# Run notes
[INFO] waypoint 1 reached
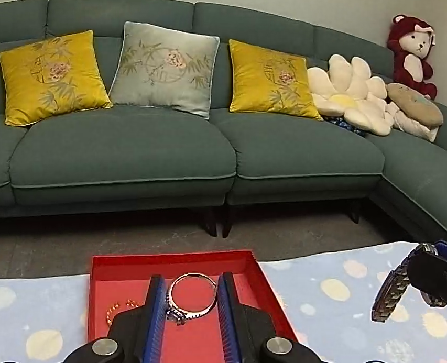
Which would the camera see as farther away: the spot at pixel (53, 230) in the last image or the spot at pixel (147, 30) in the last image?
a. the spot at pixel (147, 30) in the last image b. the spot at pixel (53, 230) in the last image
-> a
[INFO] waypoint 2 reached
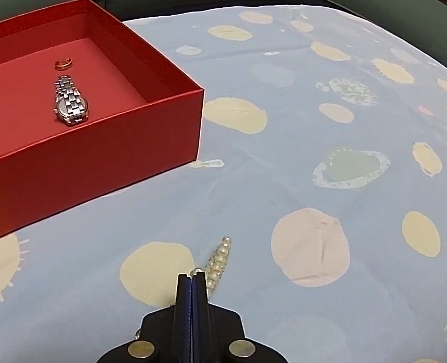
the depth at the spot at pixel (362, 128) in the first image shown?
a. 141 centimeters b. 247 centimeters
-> a
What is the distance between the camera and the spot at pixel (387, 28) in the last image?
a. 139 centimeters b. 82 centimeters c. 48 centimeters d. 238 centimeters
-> b
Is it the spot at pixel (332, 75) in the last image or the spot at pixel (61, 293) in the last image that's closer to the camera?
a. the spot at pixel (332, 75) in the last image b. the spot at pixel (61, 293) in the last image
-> b
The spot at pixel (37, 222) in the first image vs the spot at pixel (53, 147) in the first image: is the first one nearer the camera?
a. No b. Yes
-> a
